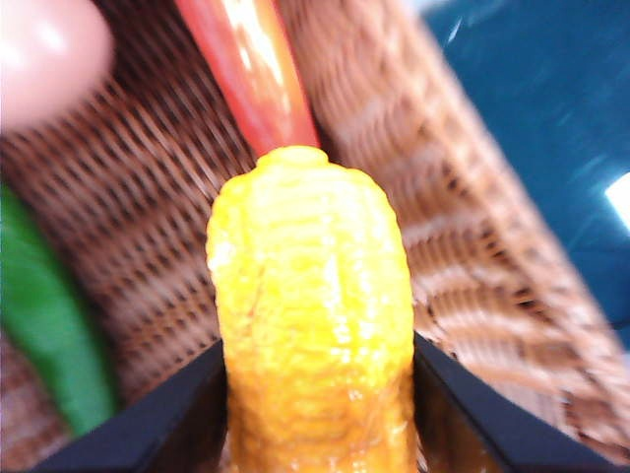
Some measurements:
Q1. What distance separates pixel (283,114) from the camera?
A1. about 15.4 cm

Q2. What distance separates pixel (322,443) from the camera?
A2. about 9.3 cm

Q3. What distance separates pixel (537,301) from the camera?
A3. about 14.0 cm

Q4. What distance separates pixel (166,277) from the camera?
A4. about 18.1 cm

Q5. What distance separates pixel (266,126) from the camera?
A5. about 15.4 cm

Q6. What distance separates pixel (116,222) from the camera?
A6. about 18.0 cm

